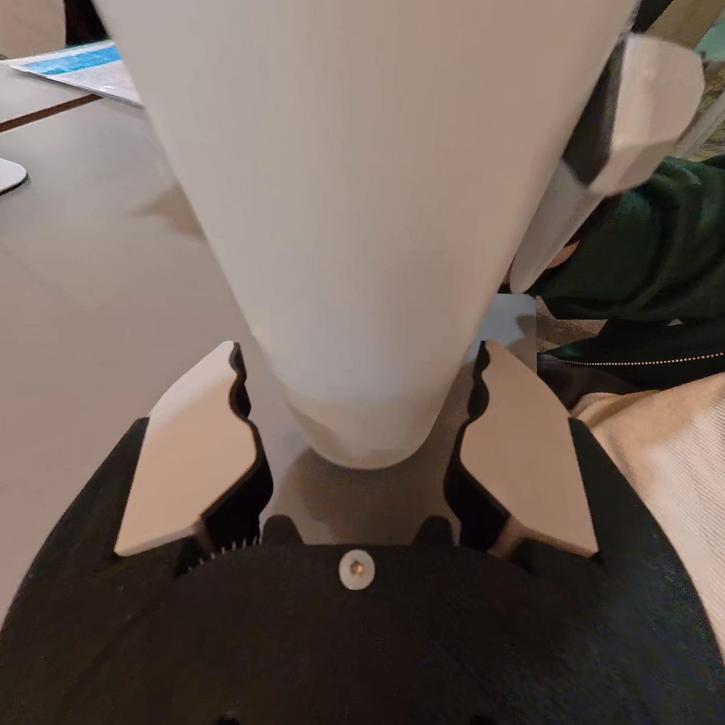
(1) Order the grey table near [78, 274] and point [241, 524] by distance to the camera: which is closest?
Solution: Point [241, 524]
(2) Order point [605, 310] and the dark green sleeve near [647, 255] by distance to the camera: which is closest?
Solution: The dark green sleeve near [647, 255]
(3) Order point [586, 238] and point [423, 526] by distance to the camera: which is closest?
Solution: Point [423, 526]
(4) Order point [244, 145] and point [43, 134] by distance to the camera: which is closest?
Solution: Point [244, 145]
(5) What is the depth value of point [398, 287]?
Solution: Roughly 2.5 inches
(6) how far is it point [605, 310] to point [244, 145]
Solution: Roughly 11.6 inches
